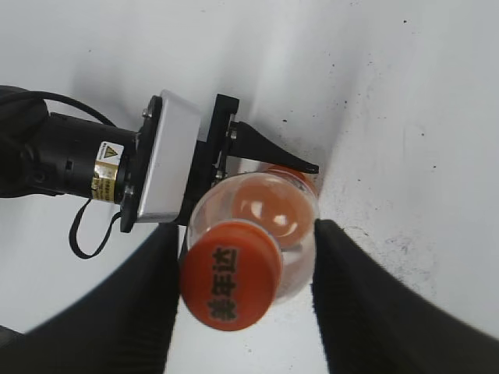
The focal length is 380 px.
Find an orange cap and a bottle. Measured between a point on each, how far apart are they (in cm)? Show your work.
Orange cap: pixel (231, 269), depth ≈ 11.4 cm
Bottle: pixel (250, 259), depth ≈ 11.5 cm
Difference in the image plane ≈ 0.6 cm
Depth difference = 11.5 - 11.4 = 0.1 cm
Total distance = √(difference in the image plane² + depth difference²) = √(0.6² + 0.1²) = 0.6 cm
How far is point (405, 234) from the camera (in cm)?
33.0
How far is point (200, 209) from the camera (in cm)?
17.7
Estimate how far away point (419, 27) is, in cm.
31.8
